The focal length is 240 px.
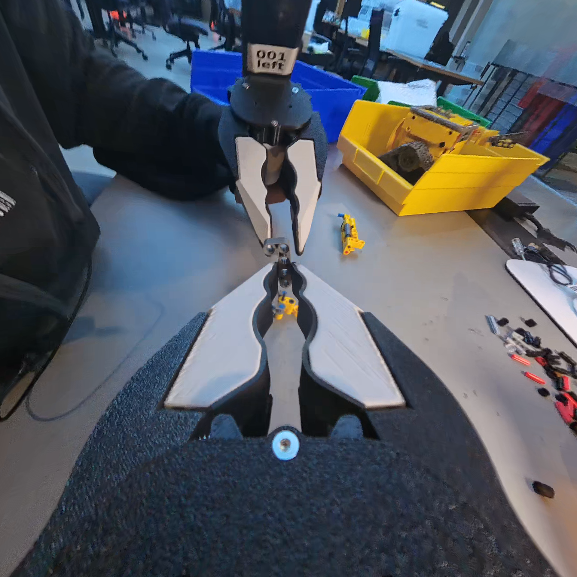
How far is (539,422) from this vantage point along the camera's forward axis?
0.205 metres

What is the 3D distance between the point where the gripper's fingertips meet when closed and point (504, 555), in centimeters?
13.2

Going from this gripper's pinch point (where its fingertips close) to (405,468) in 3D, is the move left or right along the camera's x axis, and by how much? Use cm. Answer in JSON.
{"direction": "right", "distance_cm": 2.3}

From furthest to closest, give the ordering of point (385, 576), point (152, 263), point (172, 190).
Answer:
point (172, 190), point (152, 263), point (385, 576)

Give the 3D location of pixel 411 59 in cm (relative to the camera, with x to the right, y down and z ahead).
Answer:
(126.5, -235.8, 249.4)

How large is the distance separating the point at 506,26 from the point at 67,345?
6.360m

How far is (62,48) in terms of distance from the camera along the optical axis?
8.76 inches

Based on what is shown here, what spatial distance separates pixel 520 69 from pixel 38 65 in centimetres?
585.0

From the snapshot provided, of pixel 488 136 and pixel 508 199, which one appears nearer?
pixel 488 136

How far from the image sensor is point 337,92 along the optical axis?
0.450 metres

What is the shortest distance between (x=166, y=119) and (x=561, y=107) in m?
5.382

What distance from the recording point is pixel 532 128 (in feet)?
11.732

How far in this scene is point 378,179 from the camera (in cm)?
38.9

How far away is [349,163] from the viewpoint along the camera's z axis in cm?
45.9

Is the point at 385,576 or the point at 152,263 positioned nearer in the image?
the point at 385,576

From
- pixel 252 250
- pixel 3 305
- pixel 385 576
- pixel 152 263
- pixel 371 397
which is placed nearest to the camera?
pixel 385 576

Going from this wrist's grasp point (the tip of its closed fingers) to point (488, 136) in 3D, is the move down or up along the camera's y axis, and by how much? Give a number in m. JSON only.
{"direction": "up", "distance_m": 0.246}

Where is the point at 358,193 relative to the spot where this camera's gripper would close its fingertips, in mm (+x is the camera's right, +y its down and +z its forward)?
(120, -149, 266)

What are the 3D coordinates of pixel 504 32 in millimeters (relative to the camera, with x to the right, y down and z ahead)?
(3299, -3915, 3704)

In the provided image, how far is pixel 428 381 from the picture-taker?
0.069 metres

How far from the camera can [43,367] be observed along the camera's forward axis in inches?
6.26

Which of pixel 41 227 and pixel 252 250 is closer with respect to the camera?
pixel 41 227

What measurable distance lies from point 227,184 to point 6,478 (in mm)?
340

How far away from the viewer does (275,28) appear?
0.170m

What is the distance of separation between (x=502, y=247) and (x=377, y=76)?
3.831 meters

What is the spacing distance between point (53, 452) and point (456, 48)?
7.002 metres

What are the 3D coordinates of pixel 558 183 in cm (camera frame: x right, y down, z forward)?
(374.8, -145.2, 335.6)
